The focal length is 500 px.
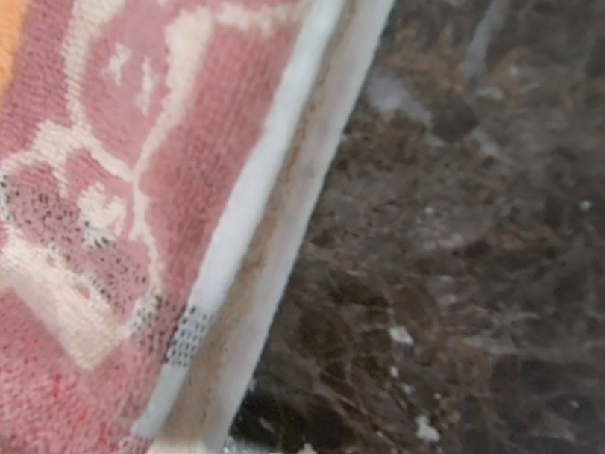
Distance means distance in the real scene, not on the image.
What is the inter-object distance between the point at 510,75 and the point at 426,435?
0.231 ft

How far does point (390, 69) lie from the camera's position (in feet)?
0.350

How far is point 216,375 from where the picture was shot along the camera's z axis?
113mm

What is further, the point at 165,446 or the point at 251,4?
the point at 165,446

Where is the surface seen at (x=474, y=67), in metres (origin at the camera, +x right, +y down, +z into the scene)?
(0.030, -0.027, 0.106)

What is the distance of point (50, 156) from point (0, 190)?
1.5cm

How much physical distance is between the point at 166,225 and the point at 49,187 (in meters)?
0.029

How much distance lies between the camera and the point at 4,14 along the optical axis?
0.319 ft

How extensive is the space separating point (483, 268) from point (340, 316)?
0.096 feet

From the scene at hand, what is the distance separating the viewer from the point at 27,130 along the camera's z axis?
99mm

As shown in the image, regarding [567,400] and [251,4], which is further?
[567,400]

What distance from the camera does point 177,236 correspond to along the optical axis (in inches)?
3.74

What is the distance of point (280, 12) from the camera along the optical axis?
0.094m

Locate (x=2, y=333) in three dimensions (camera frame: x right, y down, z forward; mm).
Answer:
(-64, 21, 95)

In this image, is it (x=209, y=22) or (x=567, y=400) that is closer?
(x=209, y=22)

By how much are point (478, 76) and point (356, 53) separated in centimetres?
2.3

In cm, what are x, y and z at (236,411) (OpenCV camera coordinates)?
(-1.6, 4.2, 11.6)

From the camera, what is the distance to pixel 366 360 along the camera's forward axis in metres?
0.114

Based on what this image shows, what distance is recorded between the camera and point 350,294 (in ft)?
0.367

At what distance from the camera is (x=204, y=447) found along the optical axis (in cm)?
11.7
